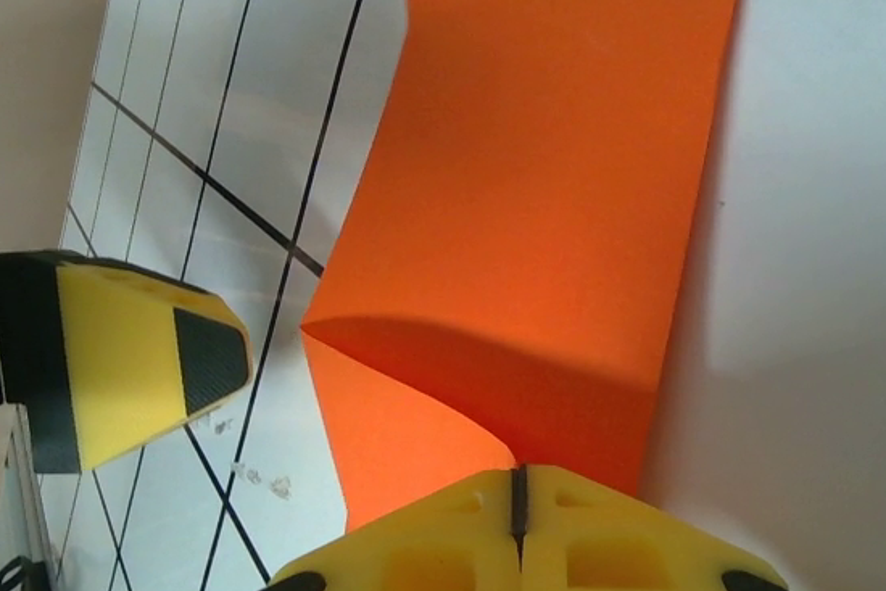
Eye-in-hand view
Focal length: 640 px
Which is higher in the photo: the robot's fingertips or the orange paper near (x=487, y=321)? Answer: the orange paper near (x=487, y=321)
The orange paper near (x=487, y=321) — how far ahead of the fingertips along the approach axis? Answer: approximately 4.7cm
